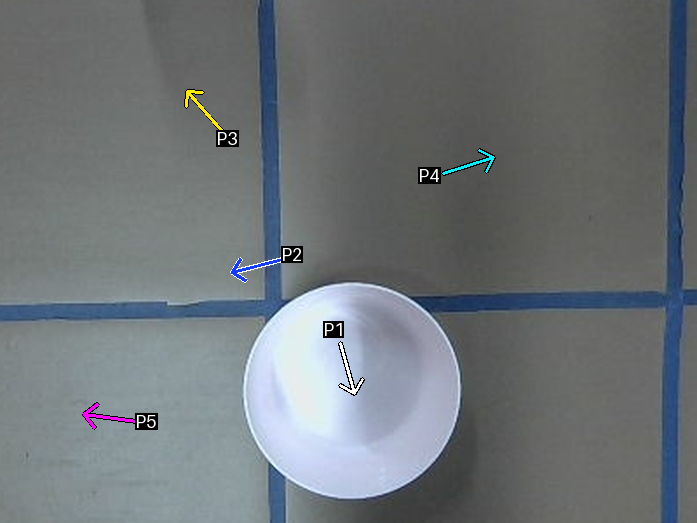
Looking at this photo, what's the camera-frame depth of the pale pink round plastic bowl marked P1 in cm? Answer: 48.8cm
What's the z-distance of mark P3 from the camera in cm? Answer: 47.3cm
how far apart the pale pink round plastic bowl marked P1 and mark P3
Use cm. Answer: 20.3cm
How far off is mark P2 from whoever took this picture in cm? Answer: 48.4cm
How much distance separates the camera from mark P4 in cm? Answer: 48.0cm
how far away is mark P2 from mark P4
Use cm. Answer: 16.8cm
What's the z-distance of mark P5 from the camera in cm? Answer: 48.9cm
